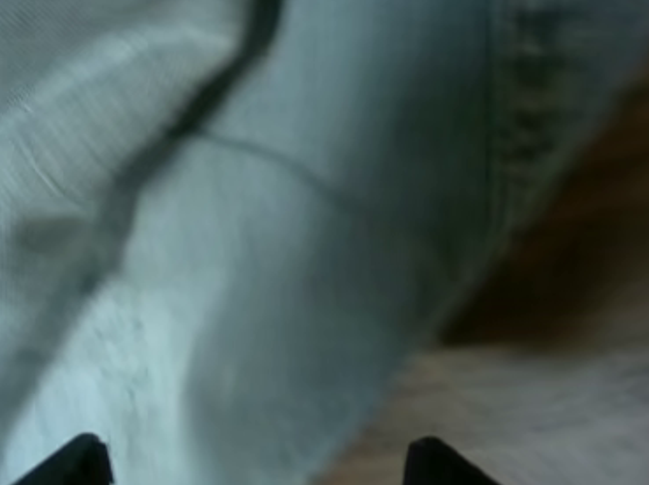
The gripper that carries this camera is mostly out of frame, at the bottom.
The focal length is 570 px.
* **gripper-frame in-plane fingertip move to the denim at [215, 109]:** 0.8 cm left / 5.0 cm up
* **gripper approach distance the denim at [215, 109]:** 4.7 cm
